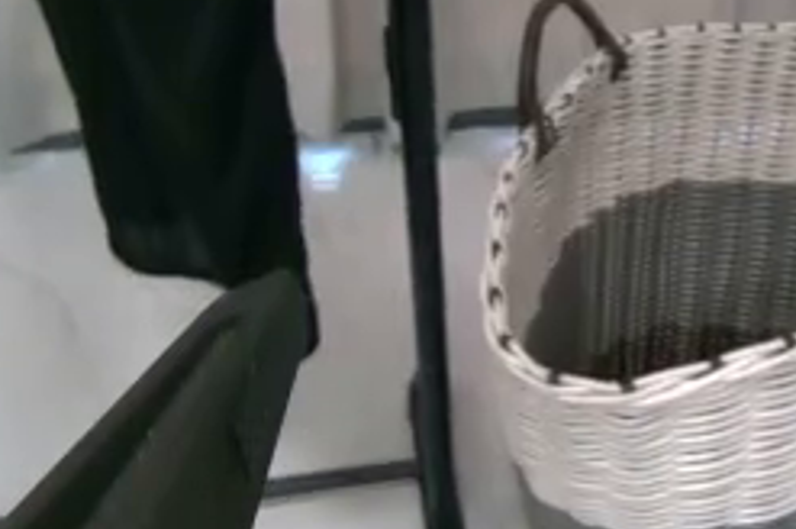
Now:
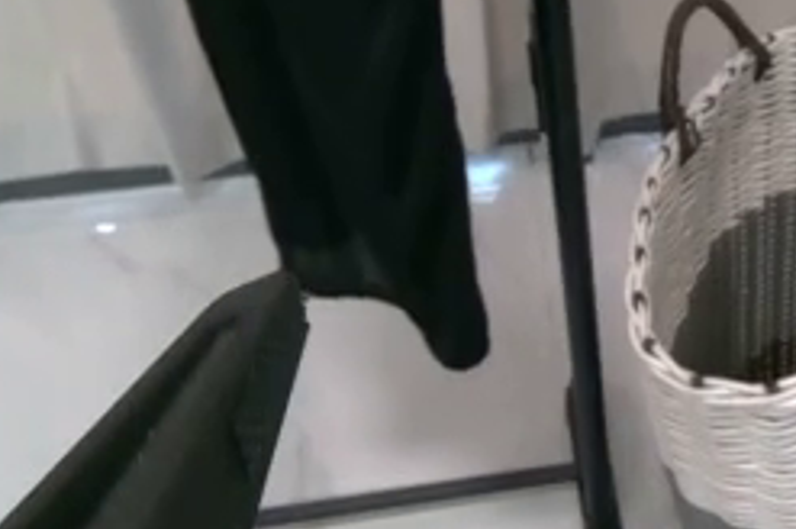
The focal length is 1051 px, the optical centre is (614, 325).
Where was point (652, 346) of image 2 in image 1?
[508, 342]
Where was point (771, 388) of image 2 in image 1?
[627, 387]
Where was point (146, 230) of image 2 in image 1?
out of view
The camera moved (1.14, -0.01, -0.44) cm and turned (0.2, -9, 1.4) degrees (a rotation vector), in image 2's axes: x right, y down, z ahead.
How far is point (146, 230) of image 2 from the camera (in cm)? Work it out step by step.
Match in image 1: out of view, so can't triangulate
Depth ≈ 141.5 cm
